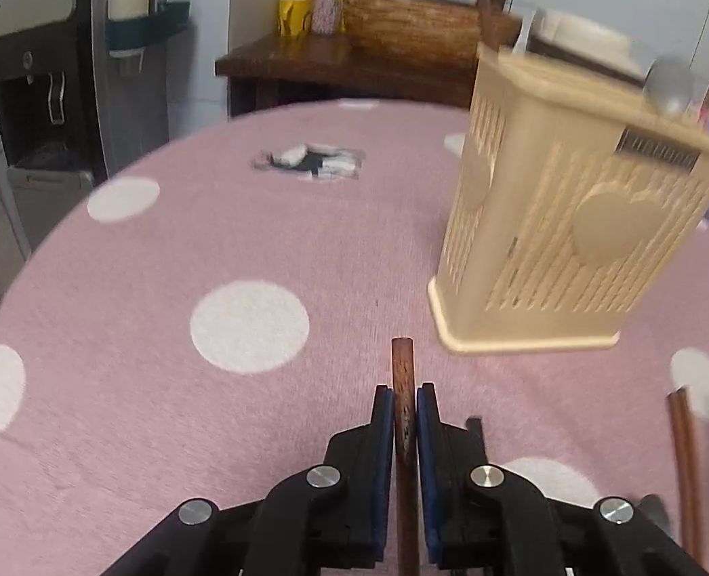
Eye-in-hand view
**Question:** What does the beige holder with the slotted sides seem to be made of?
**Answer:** Molded plastic

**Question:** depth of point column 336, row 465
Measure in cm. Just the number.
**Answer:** 8.6

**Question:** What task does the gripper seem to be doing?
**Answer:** Putting away chopsticks and utensils

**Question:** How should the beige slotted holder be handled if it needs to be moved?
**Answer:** Keep it upright and hold it steadily by its sides so the things inside don't spill out.

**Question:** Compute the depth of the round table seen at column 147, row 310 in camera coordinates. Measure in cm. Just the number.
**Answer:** 23.6

